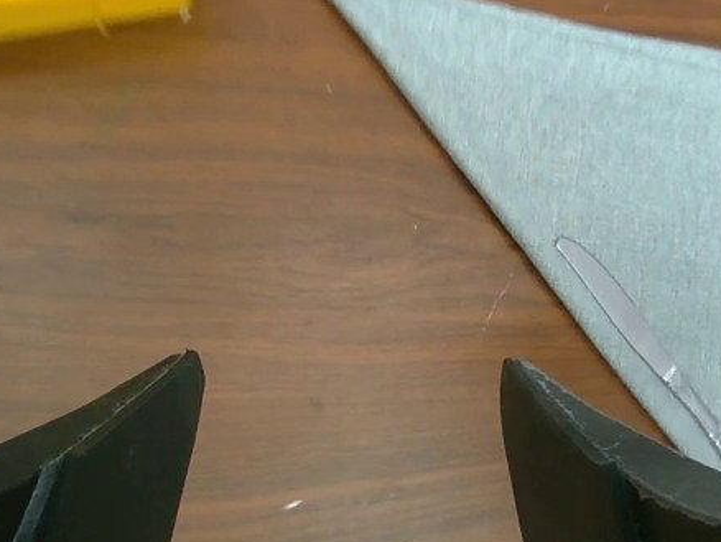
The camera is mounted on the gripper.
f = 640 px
> Of the spot at pixel (x=137, y=142) and the spot at pixel (x=614, y=254), is the latter farther from the camera?
yes
> What's the camera depth reading for the spot at pixel (x=259, y=376), in inches? Tell me briefly.
The depth of the spot at pixel (x=259, y=376) is 14 inches.
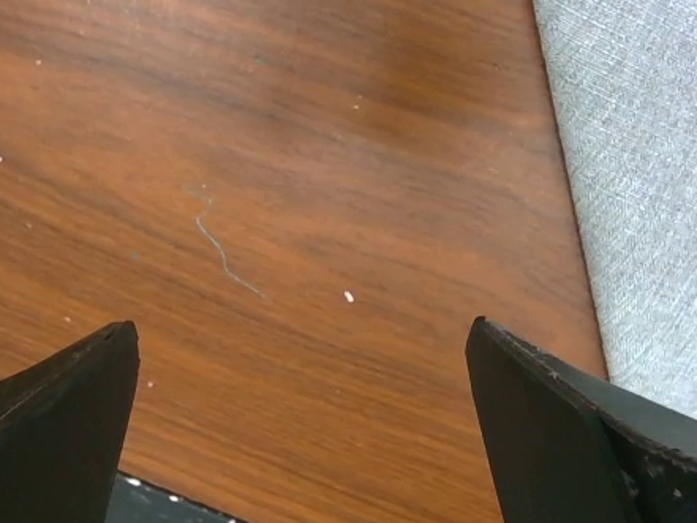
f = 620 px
> What's the camera depth reading for the spot at pixel (x=378, y=29), in inches? Tell me briefly.
The depth of the spot at pixel (x=378, y=29) is 8 inches.
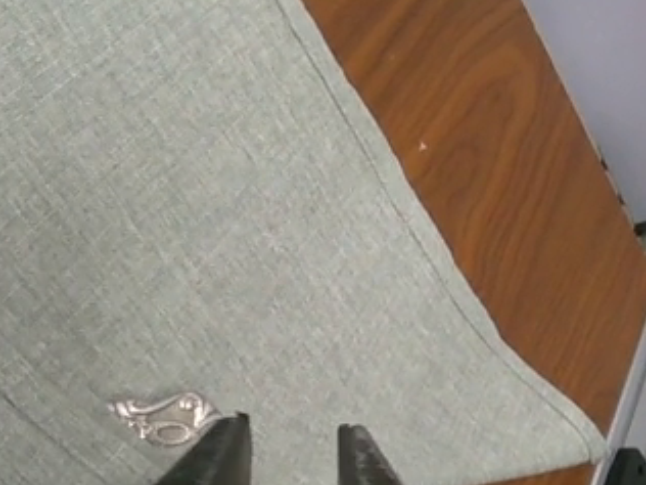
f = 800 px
> What's the camera depth reading for the spot at pixel (x=240, y=377), in inches? Tell me briefly.
The depth of the spot at pixel (x=240, y=377) is 11 inches.
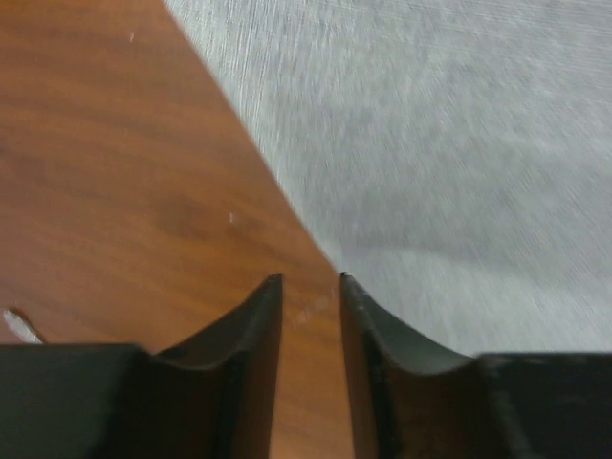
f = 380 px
> What's the camera depth reading for the spot at pixel (x=329, y=104), in inches? Tell me briefly.
The depth of the spot at pixel (x=329, y=104) is 6 inches.
